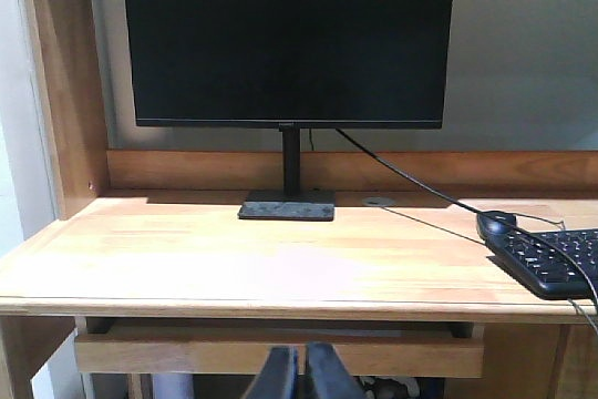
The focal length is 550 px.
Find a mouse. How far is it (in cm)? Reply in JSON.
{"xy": [496, 222], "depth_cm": 87.1}
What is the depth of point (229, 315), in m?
0.678
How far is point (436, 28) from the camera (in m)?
0.908
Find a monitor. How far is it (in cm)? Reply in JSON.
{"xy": [287, 61], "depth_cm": 93.0}
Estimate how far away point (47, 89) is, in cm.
88.1
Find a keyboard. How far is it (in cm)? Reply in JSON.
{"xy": [583, 258], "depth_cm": 73.0}
